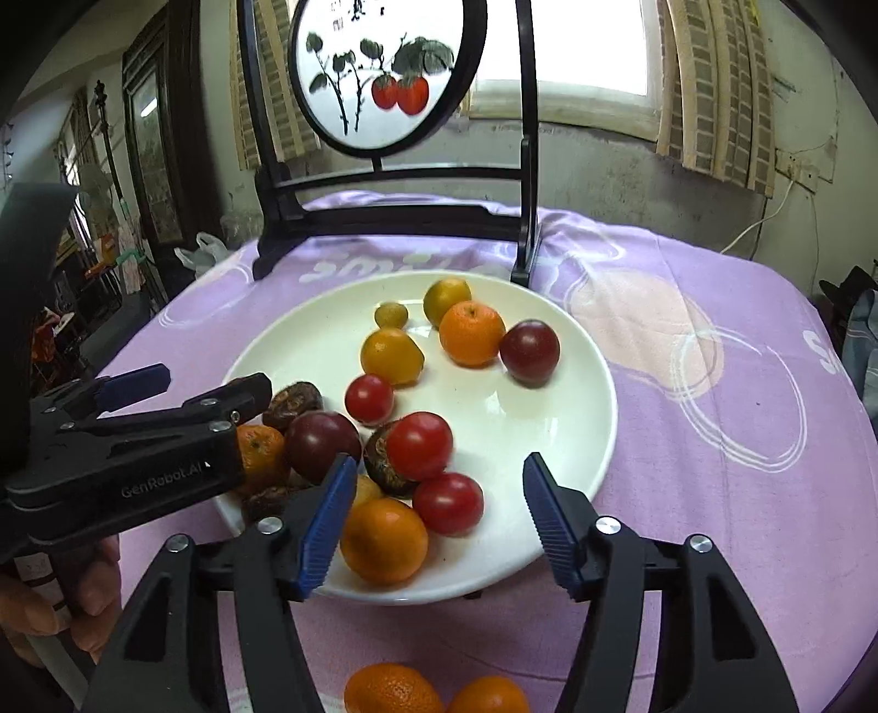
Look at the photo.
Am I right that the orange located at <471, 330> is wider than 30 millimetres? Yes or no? yes
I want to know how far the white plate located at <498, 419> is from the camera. 204 millimetres
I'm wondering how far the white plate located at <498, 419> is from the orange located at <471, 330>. 60 millimetres
